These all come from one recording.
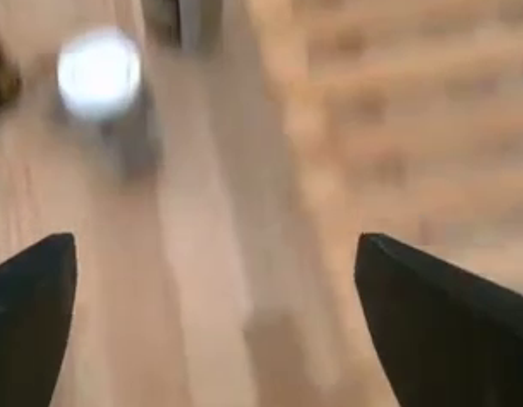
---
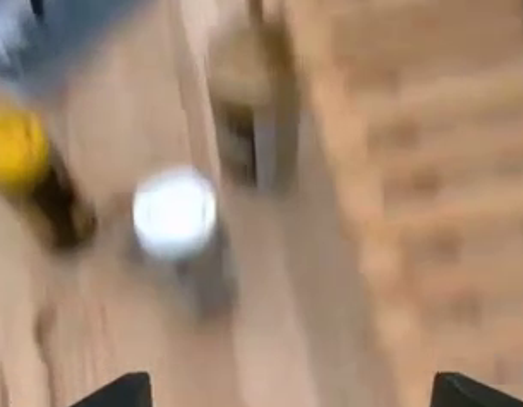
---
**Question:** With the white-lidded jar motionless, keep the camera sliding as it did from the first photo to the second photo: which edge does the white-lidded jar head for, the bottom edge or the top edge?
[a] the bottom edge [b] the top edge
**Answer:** a

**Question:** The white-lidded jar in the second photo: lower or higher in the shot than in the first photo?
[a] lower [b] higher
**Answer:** a

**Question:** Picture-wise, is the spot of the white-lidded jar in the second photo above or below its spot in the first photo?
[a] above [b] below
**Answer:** b

